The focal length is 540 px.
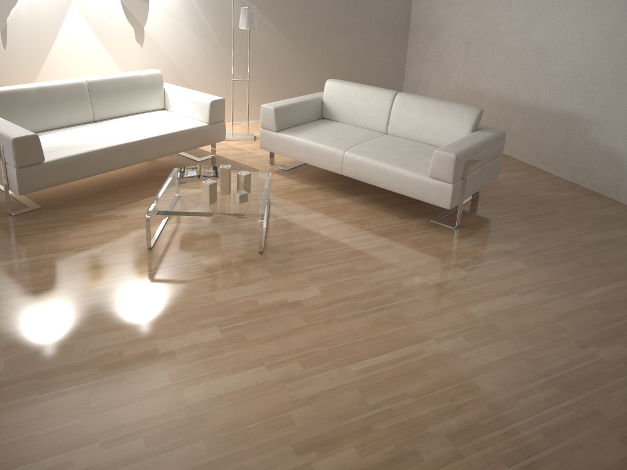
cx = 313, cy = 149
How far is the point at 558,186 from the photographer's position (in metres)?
4.61

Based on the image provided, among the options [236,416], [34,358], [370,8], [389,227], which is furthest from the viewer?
[370,8]

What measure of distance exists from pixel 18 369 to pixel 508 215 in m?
3.23

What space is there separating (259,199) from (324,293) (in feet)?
2.66

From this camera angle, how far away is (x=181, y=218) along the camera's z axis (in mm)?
3677

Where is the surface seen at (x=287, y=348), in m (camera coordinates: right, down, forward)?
(-0.12, 0.92, 2.46)

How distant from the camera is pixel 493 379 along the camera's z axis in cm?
234

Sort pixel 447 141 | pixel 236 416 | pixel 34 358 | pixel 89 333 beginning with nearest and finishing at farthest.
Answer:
1. pixel 236 416
2. pixel 34 358
3. pixel 89 333
4. pixel 447 141

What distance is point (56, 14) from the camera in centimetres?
490

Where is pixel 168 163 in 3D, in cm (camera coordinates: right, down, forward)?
(-127, 12, 469)

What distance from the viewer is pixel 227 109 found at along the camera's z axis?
5904mm

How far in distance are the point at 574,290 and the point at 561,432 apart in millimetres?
1151

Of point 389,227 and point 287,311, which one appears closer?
point 287,311

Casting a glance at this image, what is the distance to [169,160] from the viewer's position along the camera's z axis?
4760mm

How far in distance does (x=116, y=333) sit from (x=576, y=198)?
363 centimetres

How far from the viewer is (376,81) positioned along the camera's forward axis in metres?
6.66

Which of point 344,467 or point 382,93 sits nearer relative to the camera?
point 344,467

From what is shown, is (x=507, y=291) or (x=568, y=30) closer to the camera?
(x=507, y=291)

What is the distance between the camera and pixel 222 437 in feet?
6.49

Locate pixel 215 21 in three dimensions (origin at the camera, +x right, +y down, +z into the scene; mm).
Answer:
(-1012, -1322, 5557)

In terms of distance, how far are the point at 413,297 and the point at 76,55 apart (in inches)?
154

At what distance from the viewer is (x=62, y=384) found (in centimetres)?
219

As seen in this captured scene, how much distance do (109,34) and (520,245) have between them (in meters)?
4.08
